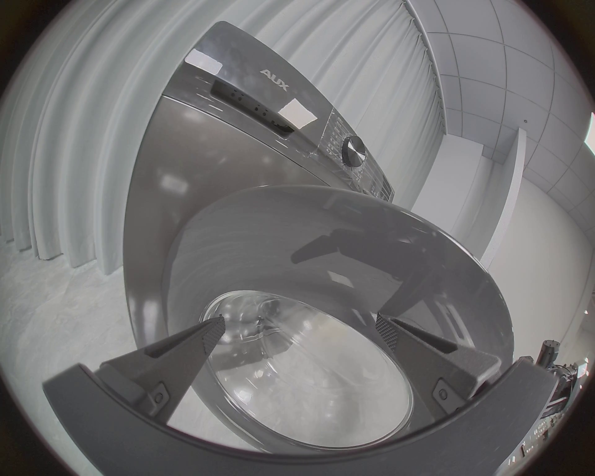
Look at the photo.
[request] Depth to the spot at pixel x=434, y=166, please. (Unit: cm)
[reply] 193.7cm
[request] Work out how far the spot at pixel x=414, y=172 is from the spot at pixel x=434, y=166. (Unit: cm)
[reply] 89.1cm
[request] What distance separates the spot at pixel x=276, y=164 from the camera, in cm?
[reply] 22.0cm
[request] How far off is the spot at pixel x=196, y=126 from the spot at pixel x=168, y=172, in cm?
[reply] 6.3cm
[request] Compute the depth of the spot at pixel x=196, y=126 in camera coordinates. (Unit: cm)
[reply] 14.3cm
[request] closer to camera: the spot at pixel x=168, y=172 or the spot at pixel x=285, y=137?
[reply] the spot at pixel x=168, y=172
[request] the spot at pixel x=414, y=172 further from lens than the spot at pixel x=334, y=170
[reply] yes
